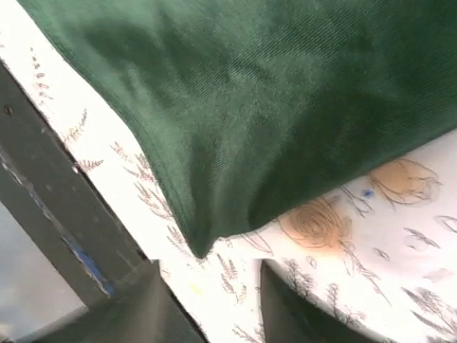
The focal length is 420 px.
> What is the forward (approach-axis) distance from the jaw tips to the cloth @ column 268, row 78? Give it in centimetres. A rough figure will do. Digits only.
3
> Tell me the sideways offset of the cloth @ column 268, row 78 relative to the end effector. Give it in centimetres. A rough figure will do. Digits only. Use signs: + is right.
+2
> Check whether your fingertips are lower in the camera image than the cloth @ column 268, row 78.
yes
